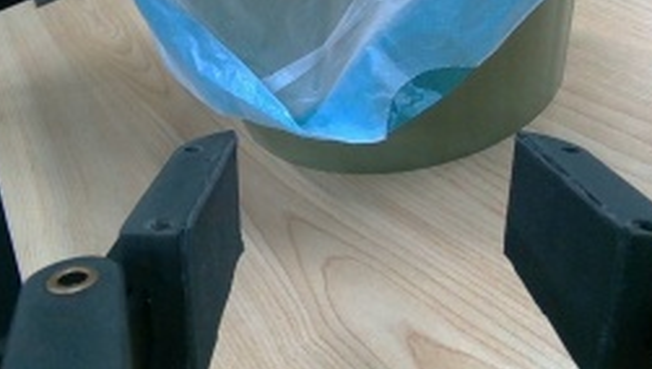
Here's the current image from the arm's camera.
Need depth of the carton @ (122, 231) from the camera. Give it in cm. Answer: There isn't a carton in this view.
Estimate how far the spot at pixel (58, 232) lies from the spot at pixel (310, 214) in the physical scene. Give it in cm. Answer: 11.5 centimetres
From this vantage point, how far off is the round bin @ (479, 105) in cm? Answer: 21.3 centimetres
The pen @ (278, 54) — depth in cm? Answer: I can't see the pen here.
